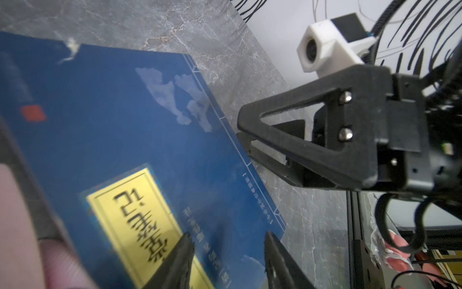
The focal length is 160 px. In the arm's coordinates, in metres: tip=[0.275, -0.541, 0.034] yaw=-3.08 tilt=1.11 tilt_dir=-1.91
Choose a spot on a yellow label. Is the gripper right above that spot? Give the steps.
Yellow label: pixel (133, 214)
Where the gripper would land: (211, 240)
Error right in the image ≈ -0.049 m
Error up in the image ≈ 0.011 m
Image right, in the arm's axes = (cos(yaw), sin(yaw)) = (cos(-3.08), sin(-3.08)) = (-0.998, -0.062)
Image up, in the arm's axes = (-sin(yaw), cos(yaw)) = (0.062, -0.998)
Move = error right × image right + error up × image up = -0.049 × (-0.998, -0.062) + 0.011 × (0.062, -0.998) = (0.050, -0.008) m
Target = tip + move = (0.275, -0.541) + (0.050, -0.008) = (0.325, -0.549) m
Length of the move = √(0.050² + (-0.008)²) = 0.051 m
Lined up (within 0.02 m)? 0.051 ≥ 0.02, so no
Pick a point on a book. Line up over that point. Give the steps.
Book: pixel (116, 128)
Where the gripper would land: (211, 240)
Error right in the image ≈ -0.070 m
Error up in the image ≈ 0.054 m
Image right, in the arm's axes = (cos(yaw), sin(yaw)) = (cos(-3.08), sin(-3.08)) = (-0.998, -0.062)
Image up, in the arm's axes = (-sin(yaw), cos(yaw)) = (0.062, -0.998)
Move = error right × image right + error up × image up = -0.070 × (-0.998, -0.062) + 0.054 × (0.062, -0.998) = (0.073, -0.050) m
Target = tip + move = (0.275, -0.541) + (0.073, -0.050) = (0.348, -0.591) m
Length of the move = √(0.073² + (-0.050)²) = 0.088 m
Lined up before the move (within 0.02 m)? 0.088 ≥ 0.02, so no
